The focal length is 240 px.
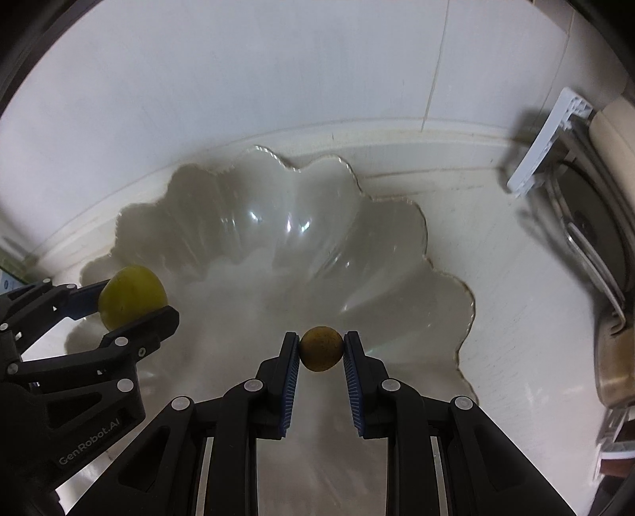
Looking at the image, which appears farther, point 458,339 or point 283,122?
point 283,122

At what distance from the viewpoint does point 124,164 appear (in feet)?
0.522

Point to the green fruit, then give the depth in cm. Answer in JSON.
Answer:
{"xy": [131, 296], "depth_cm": 10.6}

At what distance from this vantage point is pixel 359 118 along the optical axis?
190 millimetres

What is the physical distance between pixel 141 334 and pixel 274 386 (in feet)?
0.249

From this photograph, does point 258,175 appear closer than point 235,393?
No

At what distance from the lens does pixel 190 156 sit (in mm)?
184

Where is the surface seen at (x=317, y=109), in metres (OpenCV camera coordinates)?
(-0.003, -0.139, 0.175)

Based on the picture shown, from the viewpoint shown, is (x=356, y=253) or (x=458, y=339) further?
(x=356, y=253)

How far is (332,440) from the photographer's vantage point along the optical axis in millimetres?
139

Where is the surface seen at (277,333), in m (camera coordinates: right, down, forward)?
(-0.032, 0.045, 0.174)

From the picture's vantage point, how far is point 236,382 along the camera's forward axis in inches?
6.32

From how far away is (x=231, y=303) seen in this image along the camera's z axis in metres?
0.185

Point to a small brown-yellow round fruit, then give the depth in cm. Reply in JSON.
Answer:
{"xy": [320, 348], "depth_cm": 10.6}

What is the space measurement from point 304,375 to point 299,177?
141 mm

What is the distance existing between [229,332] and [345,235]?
0.371ft

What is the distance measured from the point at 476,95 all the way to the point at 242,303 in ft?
0.994

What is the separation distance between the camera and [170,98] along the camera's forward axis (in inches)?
4.93

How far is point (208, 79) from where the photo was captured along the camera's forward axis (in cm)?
12.4

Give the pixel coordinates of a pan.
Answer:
(587, 222)
